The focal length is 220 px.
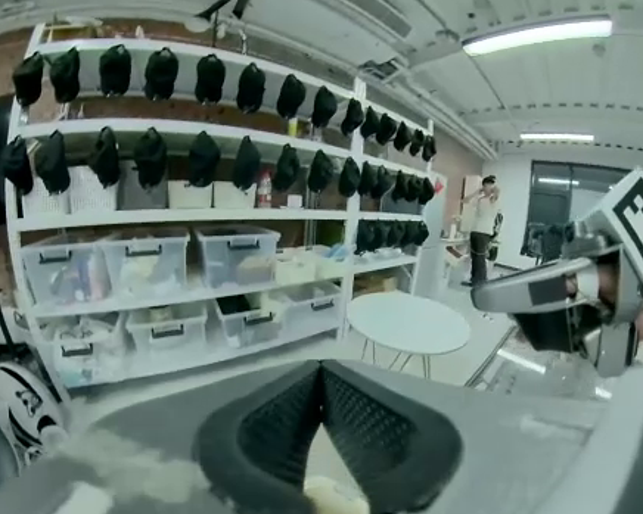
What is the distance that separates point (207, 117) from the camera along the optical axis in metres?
1.427

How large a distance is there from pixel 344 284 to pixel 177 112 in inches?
71.74

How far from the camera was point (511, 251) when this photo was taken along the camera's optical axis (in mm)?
4333

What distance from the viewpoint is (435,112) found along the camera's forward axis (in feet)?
8.483

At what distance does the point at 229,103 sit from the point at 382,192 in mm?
1395

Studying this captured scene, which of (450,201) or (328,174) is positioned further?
(450,201)

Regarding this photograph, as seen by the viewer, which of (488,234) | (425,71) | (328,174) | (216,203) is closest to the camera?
(216,203)

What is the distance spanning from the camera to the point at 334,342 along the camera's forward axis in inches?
69.63

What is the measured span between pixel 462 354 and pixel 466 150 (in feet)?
14.126

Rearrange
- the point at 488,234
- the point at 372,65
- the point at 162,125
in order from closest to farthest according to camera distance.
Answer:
the point at 162,125 < the point at 372,65 < the point at 488,234

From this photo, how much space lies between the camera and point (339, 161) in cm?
153.0

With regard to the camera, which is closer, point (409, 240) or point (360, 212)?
point (360, 212)

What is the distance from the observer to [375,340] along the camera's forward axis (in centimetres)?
69.2

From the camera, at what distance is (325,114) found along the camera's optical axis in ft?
4.012

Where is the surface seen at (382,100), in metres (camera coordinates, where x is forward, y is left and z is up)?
(2.392, -0.768, 1.940)

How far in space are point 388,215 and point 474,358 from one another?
138.5 cm

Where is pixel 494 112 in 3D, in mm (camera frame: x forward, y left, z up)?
(2769, -2870, 2374)

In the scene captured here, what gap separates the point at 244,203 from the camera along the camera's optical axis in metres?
1.255

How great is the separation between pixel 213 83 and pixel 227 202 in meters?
0.634

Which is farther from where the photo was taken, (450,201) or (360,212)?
(450,201)

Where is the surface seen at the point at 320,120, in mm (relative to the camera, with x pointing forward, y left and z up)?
(1248, 1, 847)

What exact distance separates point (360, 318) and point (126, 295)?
3.746ft

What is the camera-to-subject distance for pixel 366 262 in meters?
1.884
